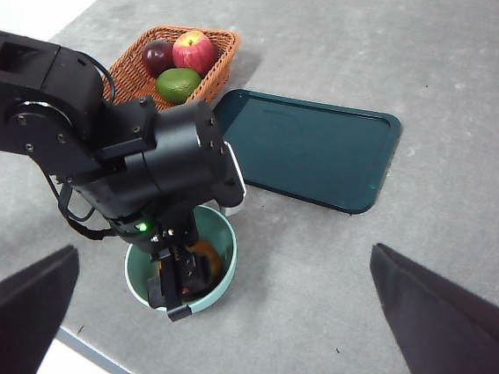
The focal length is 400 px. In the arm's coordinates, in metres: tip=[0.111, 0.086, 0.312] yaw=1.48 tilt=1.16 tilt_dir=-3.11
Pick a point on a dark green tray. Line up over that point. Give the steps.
Dark green tray: at (310, 147)
Where the gripper would land: below the picture
Offset right in the picture ≈ 0.042 m
Offset up in the picture ≈ 0.319 m
Picture right, in the arm's axes = (cos(yaw), sin(yaw)) = (cos(1.48), sin(1.48)) = (0.091, 0.996)
Picture up, in the arm's axes = (-sin(yaw), cos(yaw)) = (-0.996, 0.091)
Move = offset right × picture right + offset up × picture up = 0.042 × (0.091, 0.996) + 0.319 × (-0.996, 0.091) = (-0.314, 0.071) m
Goal = tip + move = (0.111, 0.086) + (-0.314, 0.071) = (-0.203, 0.157) m
Distance to move = √((-0.314)² + 0.071²) = 0.322 m
Lined up already (within 0.02 m)? 0.322 ≥ 0.02, so no
